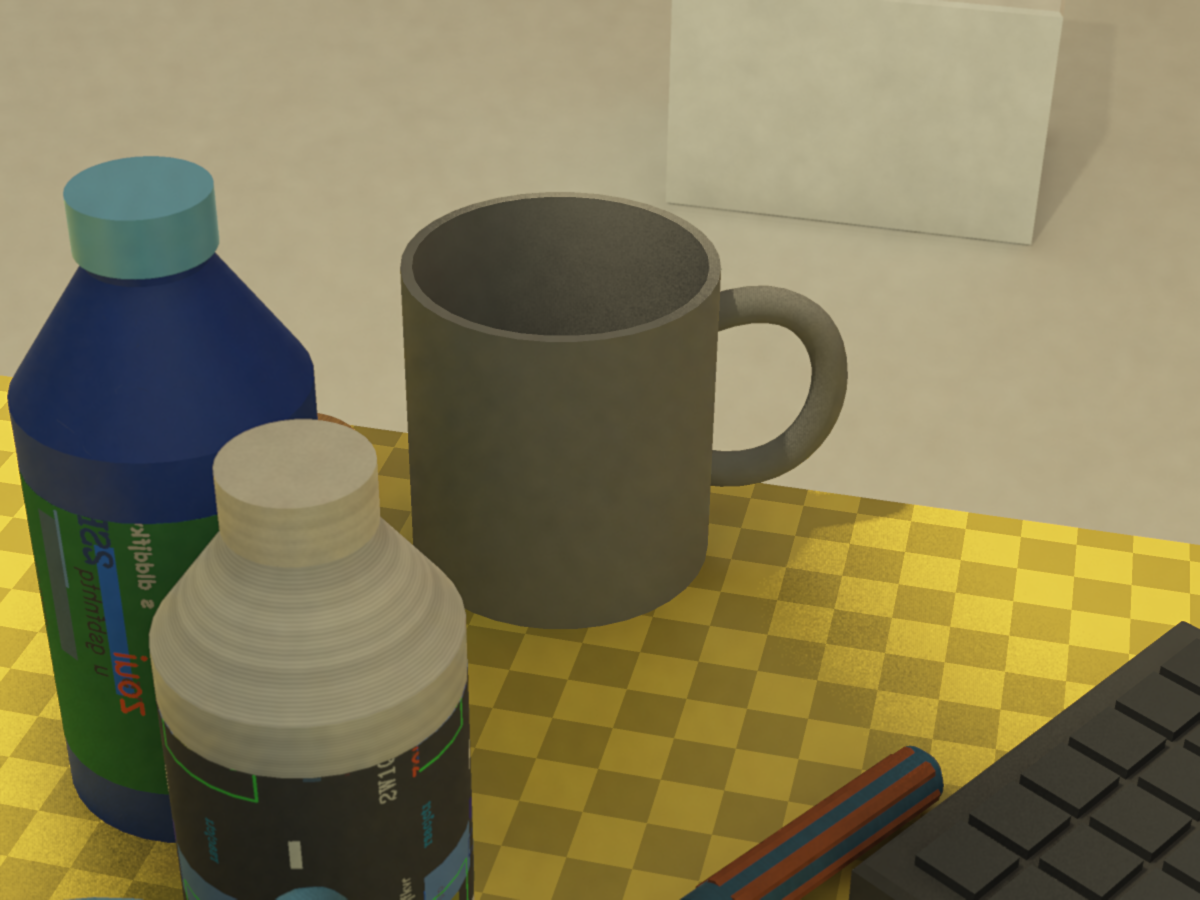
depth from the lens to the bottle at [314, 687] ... 37.3 centimetres
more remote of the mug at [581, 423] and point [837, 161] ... point [837, 161]
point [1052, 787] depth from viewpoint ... 46.2 centimetres
